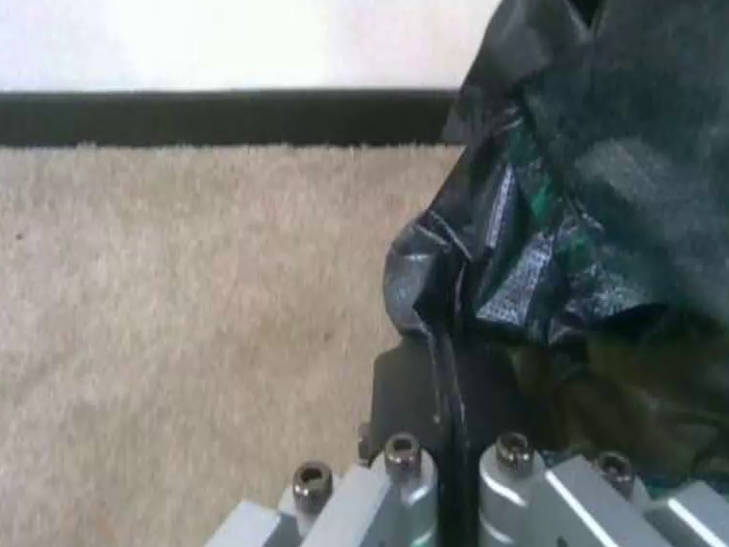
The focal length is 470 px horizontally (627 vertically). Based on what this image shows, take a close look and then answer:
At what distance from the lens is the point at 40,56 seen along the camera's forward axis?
0.504 m

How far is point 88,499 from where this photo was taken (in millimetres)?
348

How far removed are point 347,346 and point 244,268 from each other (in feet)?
0.385

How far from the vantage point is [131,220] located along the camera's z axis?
19.16 inches

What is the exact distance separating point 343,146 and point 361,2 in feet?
0.420

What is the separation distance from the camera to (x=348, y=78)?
49.6 cm

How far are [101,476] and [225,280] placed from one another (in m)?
0.155

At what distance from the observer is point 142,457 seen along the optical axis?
0.365 metres

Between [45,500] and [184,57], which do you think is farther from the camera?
[184,57]

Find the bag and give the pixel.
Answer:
[632,187]

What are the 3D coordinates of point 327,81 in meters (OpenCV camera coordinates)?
(-0.037, -0.149, 0.501)

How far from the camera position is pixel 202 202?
49.9 centimetres

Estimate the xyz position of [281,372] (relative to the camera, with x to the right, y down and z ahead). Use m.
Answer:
(-0.069, 0.062, 0.399)

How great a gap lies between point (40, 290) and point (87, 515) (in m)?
0.180

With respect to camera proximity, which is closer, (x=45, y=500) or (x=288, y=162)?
(x=45, y=500)

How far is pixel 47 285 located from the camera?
44.6 cm

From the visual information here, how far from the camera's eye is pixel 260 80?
507mm
